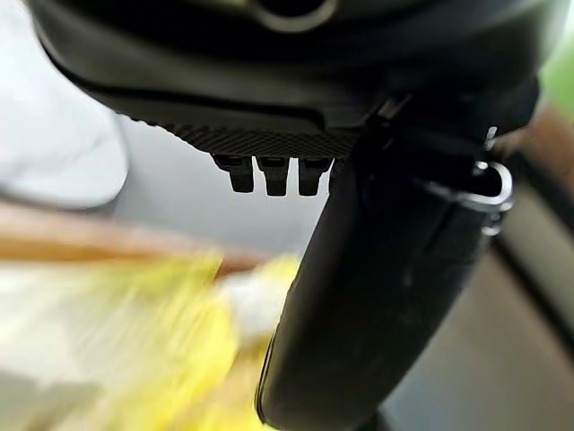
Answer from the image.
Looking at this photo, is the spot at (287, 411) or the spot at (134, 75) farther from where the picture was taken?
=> the spot at (287, 411)
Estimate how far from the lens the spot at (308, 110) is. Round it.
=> around 2 in
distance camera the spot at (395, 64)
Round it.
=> around 2 in
